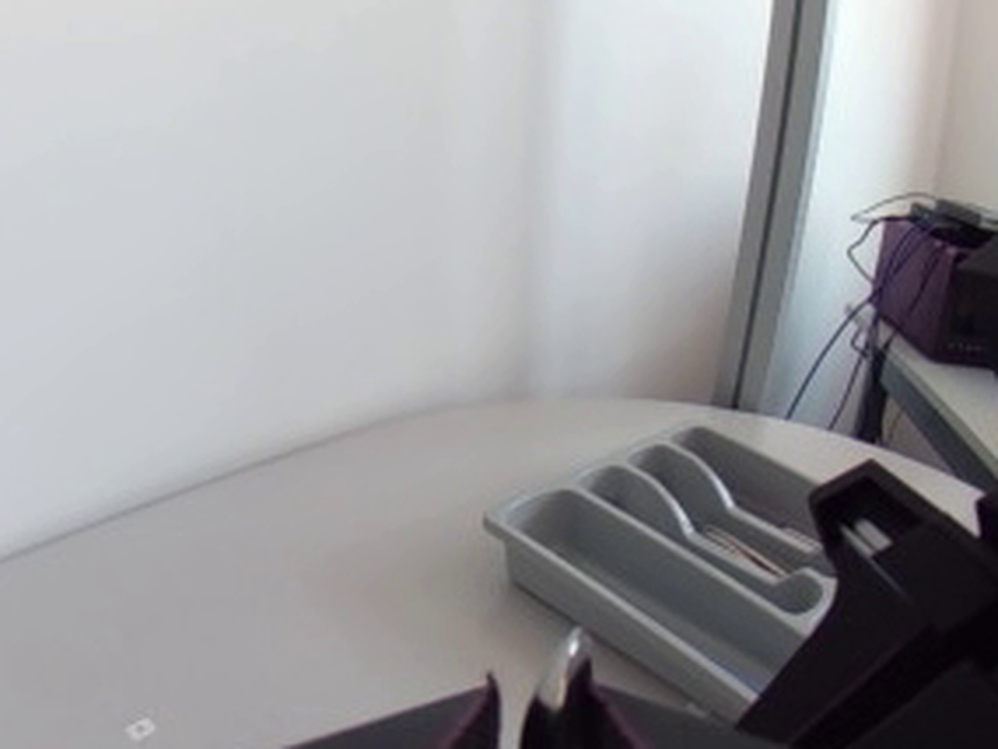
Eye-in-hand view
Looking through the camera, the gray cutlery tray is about 65.6cm away.
